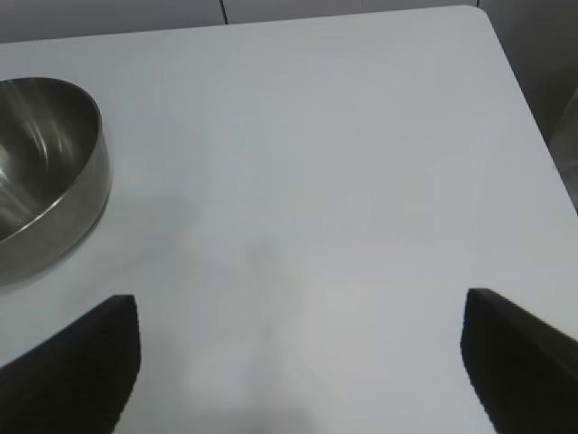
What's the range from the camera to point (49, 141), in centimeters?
Approximately 44.2 centimeters.

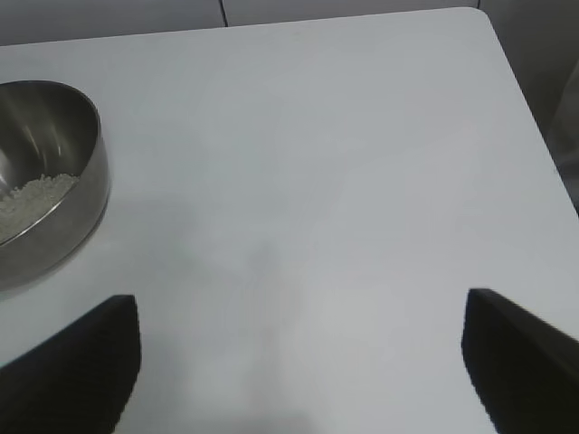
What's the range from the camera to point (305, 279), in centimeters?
Approximately 35.0 centimeters.

